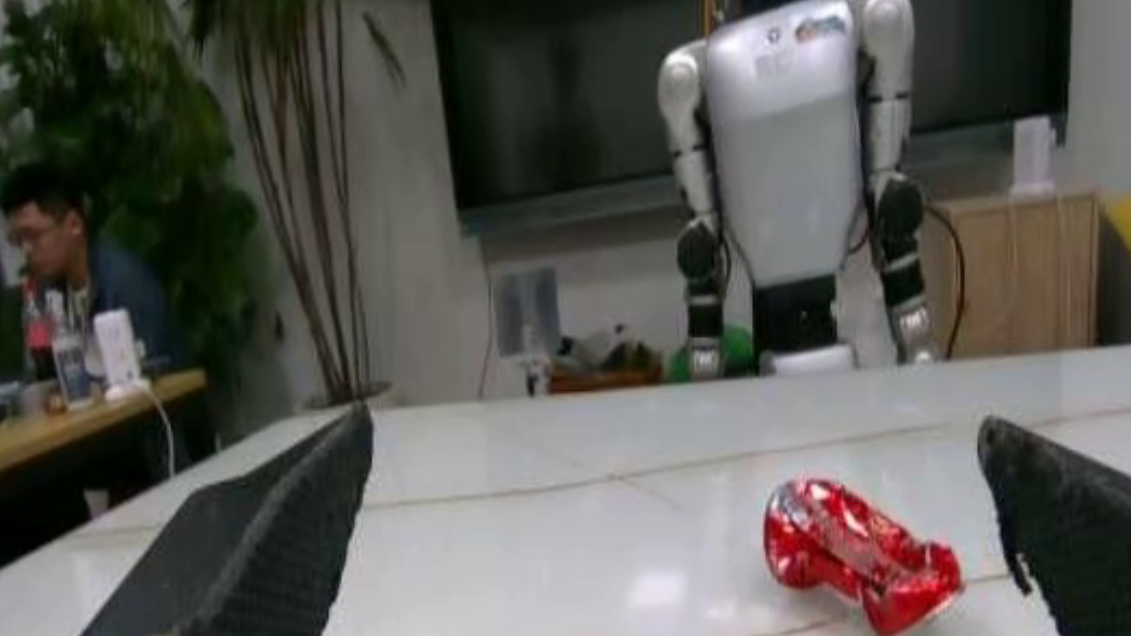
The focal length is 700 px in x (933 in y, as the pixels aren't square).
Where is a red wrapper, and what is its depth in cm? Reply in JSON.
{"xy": [825, 535], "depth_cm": 44.1}
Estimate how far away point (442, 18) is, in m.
2.45
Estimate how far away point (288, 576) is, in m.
0.09
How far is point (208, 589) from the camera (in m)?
0.08
